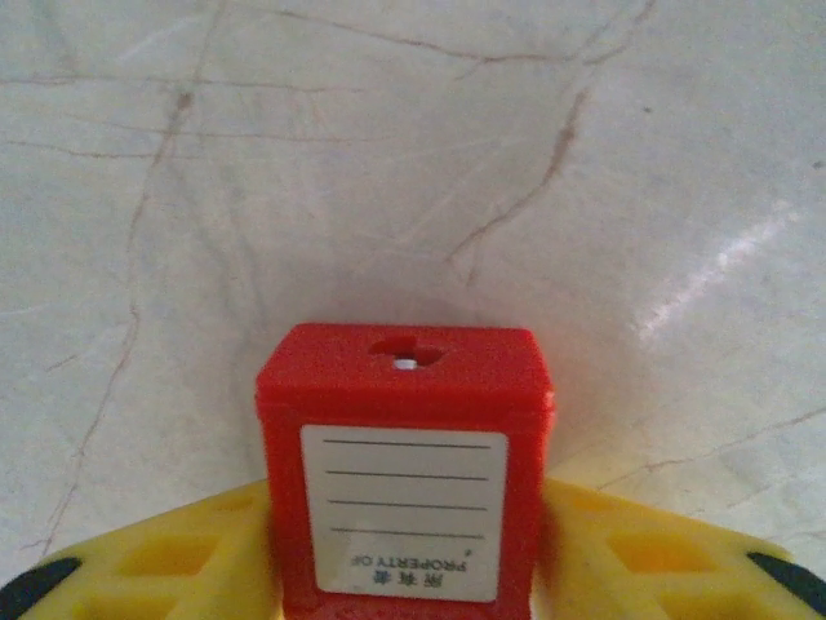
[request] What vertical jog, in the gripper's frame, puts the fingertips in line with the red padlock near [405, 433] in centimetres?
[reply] Move 2.9 centimetres up.
